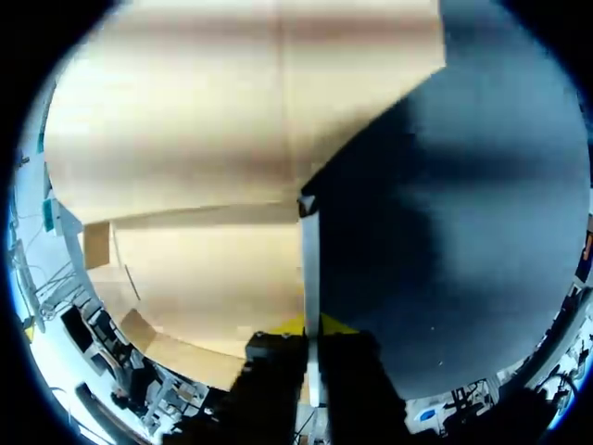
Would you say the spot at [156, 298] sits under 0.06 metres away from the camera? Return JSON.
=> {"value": false}
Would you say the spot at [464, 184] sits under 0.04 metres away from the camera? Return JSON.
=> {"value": false}
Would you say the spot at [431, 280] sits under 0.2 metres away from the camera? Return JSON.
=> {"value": true}
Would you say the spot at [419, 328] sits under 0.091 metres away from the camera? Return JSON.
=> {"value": false}
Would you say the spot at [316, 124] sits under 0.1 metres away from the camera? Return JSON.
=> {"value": true}
